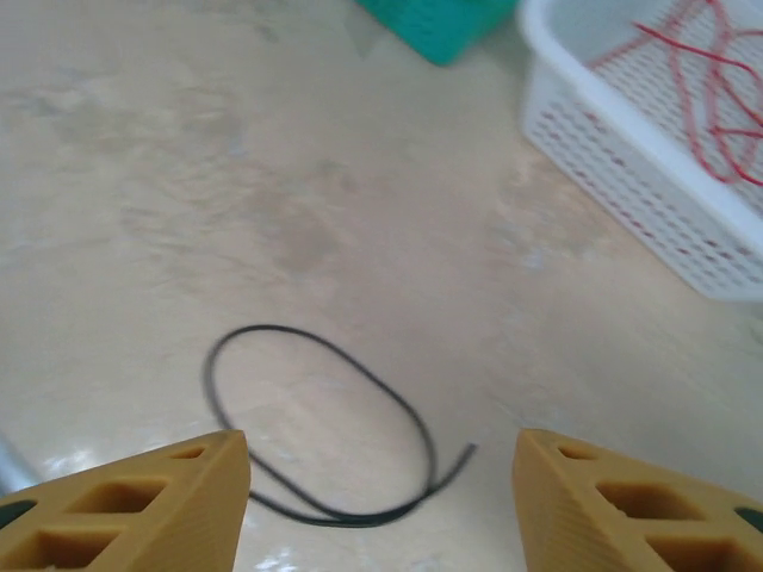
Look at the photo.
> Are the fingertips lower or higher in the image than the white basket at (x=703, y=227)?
lower
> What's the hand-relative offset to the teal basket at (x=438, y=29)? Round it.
4 centimeters right; 8 centimeters up; 30 centimeters forward
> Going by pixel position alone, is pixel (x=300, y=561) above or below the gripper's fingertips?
below
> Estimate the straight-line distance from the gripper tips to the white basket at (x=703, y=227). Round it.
about 27 centimeters
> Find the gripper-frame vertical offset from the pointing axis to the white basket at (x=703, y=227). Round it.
2 centimeters down
